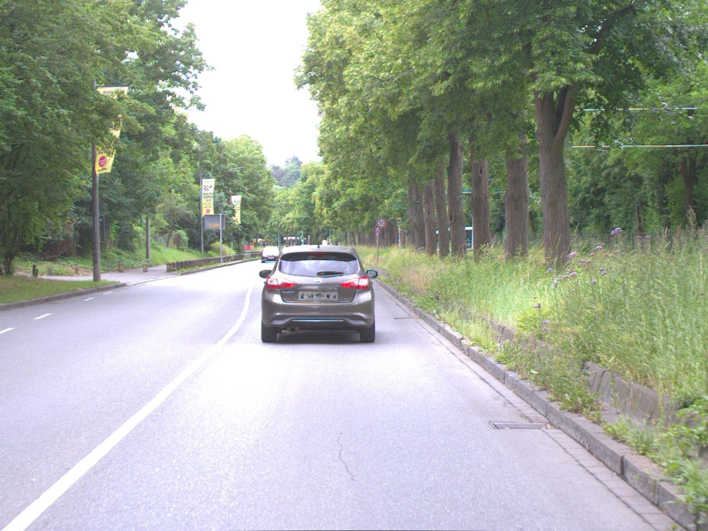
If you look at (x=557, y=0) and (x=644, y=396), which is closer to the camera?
(x=644, y=396)

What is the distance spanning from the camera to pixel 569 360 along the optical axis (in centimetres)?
1492

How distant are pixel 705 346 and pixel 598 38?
16855 millimetres

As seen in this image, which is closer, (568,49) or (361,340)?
(361,340)

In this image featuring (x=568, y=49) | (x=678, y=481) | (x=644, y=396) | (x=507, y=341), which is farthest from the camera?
(x=568, y=49)

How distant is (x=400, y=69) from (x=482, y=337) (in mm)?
13294

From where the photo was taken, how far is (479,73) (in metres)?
33.7

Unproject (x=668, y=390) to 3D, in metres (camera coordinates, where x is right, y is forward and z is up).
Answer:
(2.35, 11.35, -0.93)

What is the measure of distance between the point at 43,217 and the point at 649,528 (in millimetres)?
53436

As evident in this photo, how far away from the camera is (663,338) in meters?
12.3

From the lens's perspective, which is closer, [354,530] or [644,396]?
[354,530]

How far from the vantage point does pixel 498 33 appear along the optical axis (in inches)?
1257

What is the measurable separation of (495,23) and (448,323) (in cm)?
616

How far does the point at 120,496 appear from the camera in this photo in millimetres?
9137

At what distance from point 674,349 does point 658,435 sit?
5.97 ft

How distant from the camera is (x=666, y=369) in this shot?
38.3 ft

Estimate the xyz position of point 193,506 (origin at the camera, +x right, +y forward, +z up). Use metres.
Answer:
(-0.93, 8.82, -1.39)

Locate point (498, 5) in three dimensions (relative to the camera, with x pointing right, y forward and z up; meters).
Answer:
(2.58, 27.14, 4.61)

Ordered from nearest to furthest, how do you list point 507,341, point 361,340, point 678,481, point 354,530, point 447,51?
point 354,530
point 678,481
point 507,341
point 361,340
point 447,51

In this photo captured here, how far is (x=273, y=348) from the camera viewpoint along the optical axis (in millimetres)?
22860

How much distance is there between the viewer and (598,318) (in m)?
15.2

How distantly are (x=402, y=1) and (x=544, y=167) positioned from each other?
5.75 metres

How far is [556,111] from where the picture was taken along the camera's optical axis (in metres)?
30.3
